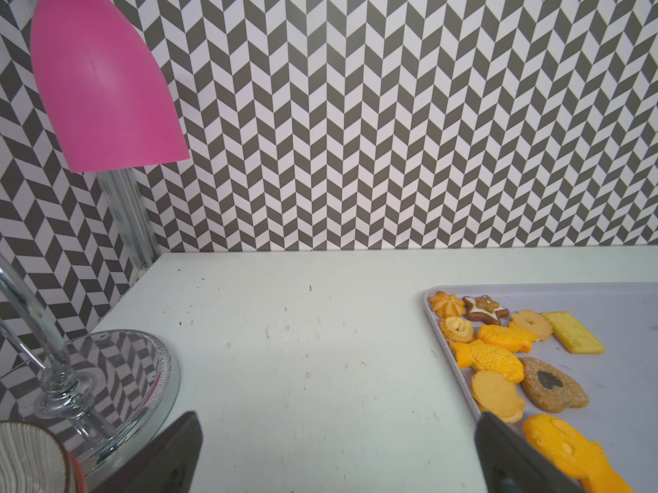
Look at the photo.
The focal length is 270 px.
Question: Suppose a fan blew on the lilac tray at (x=637, y=381) from the side that faces the centre of the picture. Which way would it get pushed, right or left?
Answer: Right

Question: Suppose two copies of the lilac tray at (x=637, y=381) slid sideways at the same speed in opposite directions. Which way, left or right, is the one that exits the photo first going?
Answer: Right

Question: A stop to keep the orange fish-shaped cookie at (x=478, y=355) from being dragged toward the gripper should go on which side of the orange fish-shaped cookie, left or right, in the camera's view?
Answer: Left

Question: Would rotating the camera to the left push the orange fish-shaped cookie further from the centre of view?
Answer: Yes

